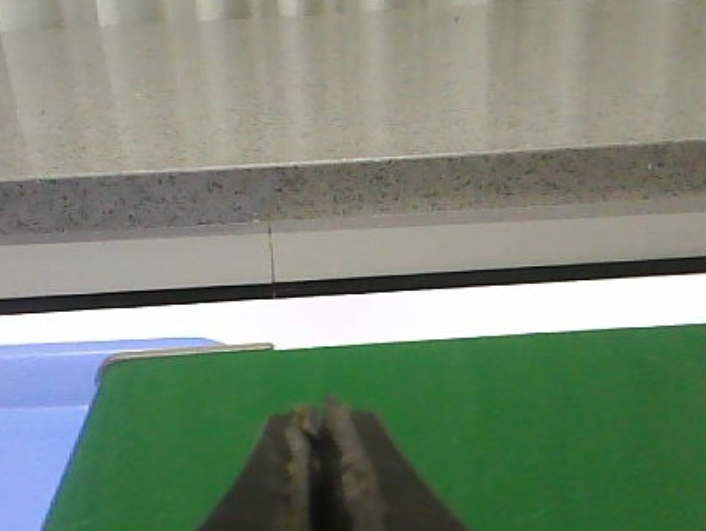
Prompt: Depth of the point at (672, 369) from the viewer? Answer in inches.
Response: 13.8 in.

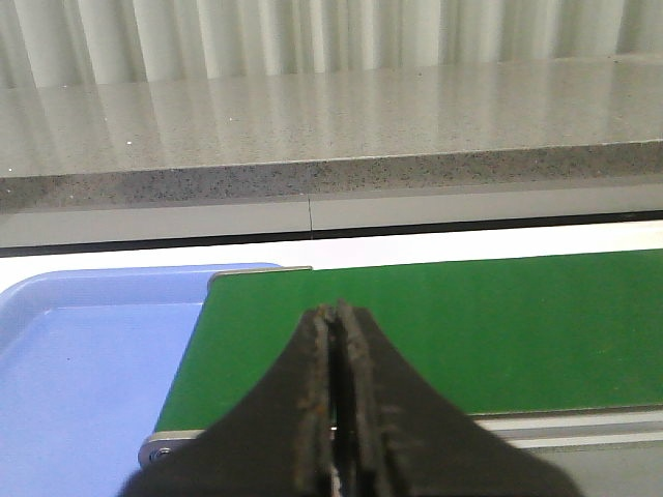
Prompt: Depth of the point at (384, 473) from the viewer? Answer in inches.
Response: 2.4 in.

